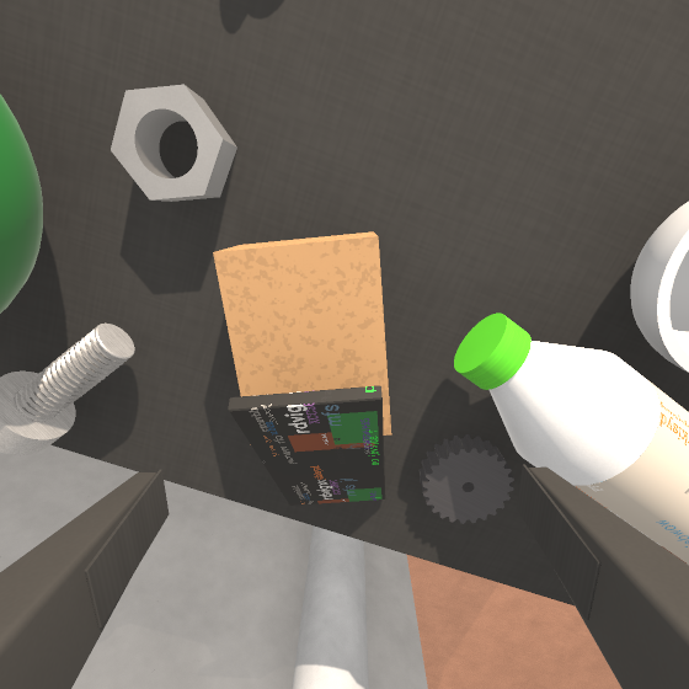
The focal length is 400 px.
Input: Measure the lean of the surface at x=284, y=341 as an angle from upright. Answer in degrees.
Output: Approximately 90°
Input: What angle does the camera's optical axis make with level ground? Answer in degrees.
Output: Approximately 72°
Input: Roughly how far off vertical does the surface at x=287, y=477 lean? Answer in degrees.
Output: Approximately 57°
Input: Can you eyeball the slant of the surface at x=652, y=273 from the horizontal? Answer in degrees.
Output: Approximately 87°
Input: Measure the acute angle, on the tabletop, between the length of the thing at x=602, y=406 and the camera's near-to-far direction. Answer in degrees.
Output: Approximately 58°
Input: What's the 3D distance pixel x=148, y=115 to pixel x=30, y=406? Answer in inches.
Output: Approximately 5 inches
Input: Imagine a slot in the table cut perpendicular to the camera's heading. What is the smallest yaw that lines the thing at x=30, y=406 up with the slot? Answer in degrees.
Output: Approximately 36°
